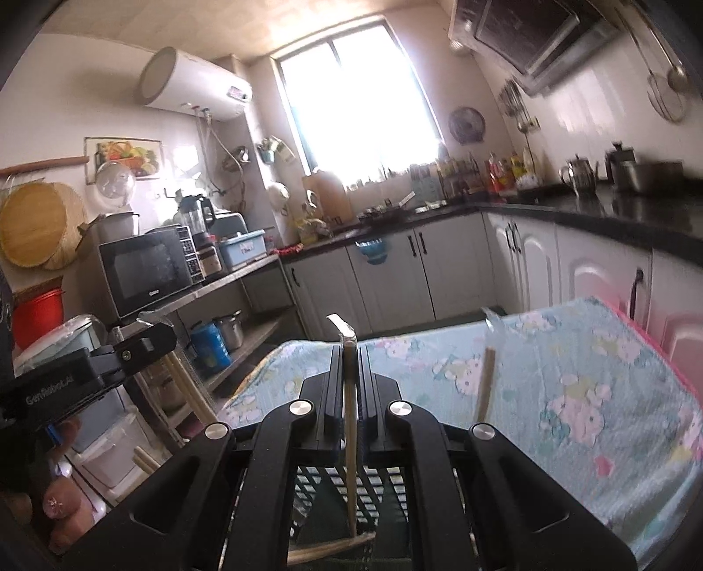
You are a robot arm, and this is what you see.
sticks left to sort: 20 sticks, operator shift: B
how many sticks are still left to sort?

20 sticks

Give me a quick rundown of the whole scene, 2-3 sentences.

It's a home kitchen with pale cabinets, a dark countertop and a bright window at the back. Shelving on the left holds appliances and containers, and a table with a light blue patterned cover sits in front. A black gripper is in the foreground, by a dark slotted basket with some thin sticks.

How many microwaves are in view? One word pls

One

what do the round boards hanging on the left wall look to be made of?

They look like they're made of wood.

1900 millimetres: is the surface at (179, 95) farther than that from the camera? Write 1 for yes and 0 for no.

0

